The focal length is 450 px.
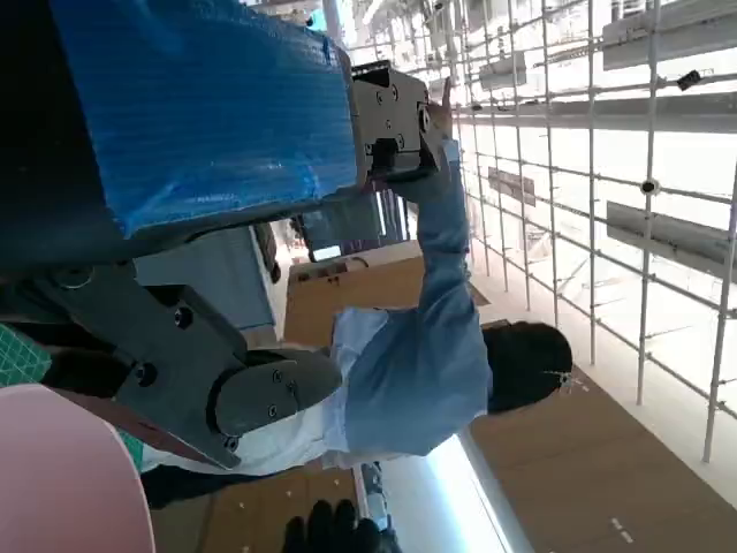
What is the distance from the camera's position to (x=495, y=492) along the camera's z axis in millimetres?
2091

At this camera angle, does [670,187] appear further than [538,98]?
No

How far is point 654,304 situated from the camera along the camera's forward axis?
2665 mm

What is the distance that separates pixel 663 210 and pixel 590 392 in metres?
1.083

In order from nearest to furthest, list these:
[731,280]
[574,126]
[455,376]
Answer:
[455,376], [731,280], [574,126]

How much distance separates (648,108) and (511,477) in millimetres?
2019

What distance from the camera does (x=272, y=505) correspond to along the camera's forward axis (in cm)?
212.0

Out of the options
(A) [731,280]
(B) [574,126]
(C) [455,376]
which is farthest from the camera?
(B) [574,126]

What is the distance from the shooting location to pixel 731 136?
6.524 feet

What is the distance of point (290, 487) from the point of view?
2.187 metres

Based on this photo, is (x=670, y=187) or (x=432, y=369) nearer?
(x=432, y=369)

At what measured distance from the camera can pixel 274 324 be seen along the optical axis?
1.113m

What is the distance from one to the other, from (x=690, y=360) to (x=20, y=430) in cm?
299.2

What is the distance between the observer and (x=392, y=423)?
834mm

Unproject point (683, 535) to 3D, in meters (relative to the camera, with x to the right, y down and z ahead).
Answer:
(1.231, 0.995, 1.742)

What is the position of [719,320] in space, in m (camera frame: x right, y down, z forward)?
(1.730, 0.204, 2.196)

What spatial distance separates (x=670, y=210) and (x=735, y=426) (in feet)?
3.707

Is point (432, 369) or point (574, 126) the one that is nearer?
point (432, 369)

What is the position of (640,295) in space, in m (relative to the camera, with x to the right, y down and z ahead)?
(1.673, 0.099, 2.738)

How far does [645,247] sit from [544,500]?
5.129 feet

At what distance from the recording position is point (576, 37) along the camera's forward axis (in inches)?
110.97

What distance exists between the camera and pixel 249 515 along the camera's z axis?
209.3 centimetres

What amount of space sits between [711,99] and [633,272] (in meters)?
1.054
